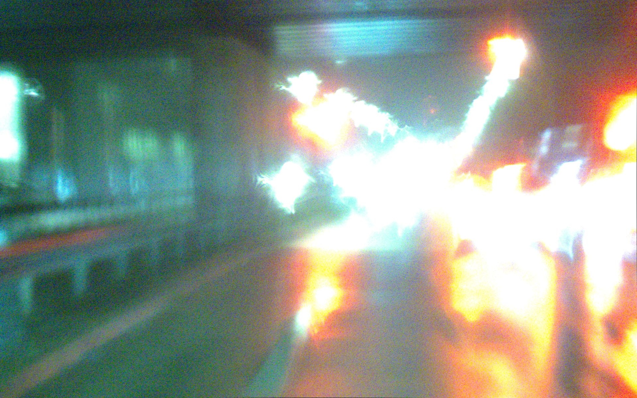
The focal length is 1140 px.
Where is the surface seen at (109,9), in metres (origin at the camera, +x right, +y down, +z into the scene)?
(-4.47, -3.97, 24.55)

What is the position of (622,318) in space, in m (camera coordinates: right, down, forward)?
(3.48, 1.40, 12.93)

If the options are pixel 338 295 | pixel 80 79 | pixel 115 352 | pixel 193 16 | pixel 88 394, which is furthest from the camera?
pixel 80 79

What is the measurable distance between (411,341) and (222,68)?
17747 mm

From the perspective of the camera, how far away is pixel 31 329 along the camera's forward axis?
34.3 feet

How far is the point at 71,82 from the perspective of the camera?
78056mm

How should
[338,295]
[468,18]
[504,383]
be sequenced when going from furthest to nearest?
[468,18] → [338,295] → [504,383]

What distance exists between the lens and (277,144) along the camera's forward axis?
3277cm

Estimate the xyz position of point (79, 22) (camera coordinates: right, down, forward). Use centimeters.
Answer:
(-556, -401, 2666)

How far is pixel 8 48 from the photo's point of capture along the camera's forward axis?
107ft

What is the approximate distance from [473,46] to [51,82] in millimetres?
51943

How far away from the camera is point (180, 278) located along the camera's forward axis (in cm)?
1593

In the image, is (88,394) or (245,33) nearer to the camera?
(88,394)

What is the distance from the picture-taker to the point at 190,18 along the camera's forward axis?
84.9 ft

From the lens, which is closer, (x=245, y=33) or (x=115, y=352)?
(x=115, y=352)

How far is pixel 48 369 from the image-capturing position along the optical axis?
840cm

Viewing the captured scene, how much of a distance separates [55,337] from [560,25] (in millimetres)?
19998

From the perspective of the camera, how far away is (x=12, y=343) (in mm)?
9533

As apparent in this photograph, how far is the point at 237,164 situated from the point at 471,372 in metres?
19.0

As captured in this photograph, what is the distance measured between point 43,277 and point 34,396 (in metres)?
2.56

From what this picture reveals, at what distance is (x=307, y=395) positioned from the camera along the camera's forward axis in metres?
8.20

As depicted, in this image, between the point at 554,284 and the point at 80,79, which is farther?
the point at 80,79

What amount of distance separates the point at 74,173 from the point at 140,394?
56831 mm
